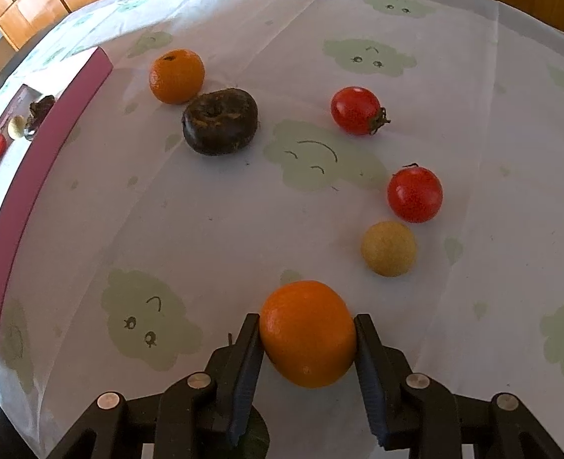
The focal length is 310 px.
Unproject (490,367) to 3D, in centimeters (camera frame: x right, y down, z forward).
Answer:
(9.1, 6.1, 10.3)

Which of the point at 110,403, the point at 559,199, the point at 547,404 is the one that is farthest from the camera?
the point at 559,199

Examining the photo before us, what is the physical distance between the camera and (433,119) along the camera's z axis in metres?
0.157

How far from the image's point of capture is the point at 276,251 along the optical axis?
14.3 centimetres

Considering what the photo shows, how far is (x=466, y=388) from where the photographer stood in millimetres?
102

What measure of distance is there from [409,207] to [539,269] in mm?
80

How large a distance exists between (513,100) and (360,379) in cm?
20.2

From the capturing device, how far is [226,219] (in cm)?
15.4

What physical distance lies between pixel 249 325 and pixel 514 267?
0.126 metres

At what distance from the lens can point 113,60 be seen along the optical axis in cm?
25.4

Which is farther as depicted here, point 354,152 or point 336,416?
point 354,152

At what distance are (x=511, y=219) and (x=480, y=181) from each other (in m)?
0.027

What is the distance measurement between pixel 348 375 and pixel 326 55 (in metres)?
0.199

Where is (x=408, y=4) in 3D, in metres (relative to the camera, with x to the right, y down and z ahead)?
(0.110, -0.209, 0.209)

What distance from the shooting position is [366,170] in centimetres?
15.1

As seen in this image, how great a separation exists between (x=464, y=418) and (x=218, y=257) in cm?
12.3

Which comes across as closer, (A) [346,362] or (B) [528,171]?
(A) [346,362]

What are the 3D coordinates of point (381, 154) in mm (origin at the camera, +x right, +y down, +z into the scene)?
(52, -40, 154)

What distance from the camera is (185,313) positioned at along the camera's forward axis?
138 mm

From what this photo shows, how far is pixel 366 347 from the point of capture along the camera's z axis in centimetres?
9.2

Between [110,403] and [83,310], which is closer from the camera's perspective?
[110,403]

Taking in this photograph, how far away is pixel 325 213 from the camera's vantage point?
0.479 feet

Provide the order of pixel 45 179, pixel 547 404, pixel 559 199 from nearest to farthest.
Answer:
pixel 547 404 → pixel 559 199 → pixel 45 179
